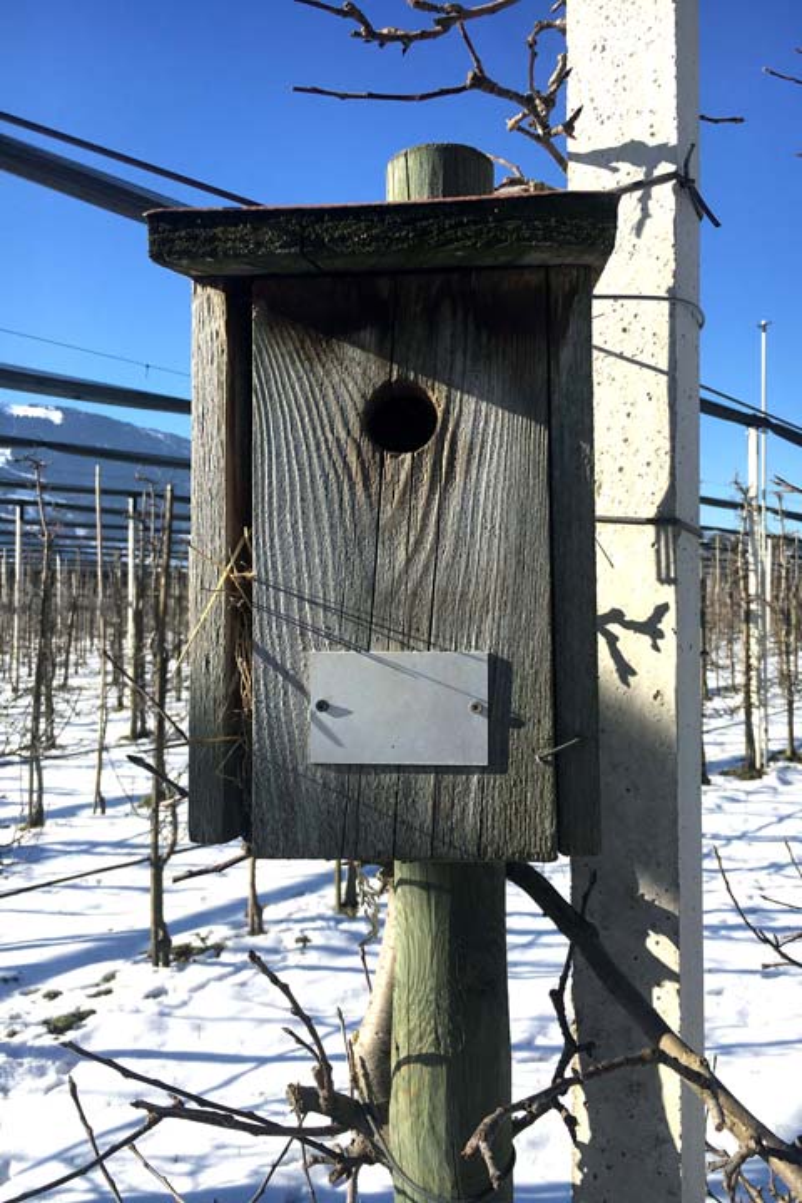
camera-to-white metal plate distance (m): 0.545
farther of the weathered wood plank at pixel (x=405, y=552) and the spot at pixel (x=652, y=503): spot at pixel (x=652, y=503)
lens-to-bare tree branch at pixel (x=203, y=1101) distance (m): 0.562
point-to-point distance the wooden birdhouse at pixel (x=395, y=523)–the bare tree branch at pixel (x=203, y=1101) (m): 0.297
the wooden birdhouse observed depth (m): 0.567
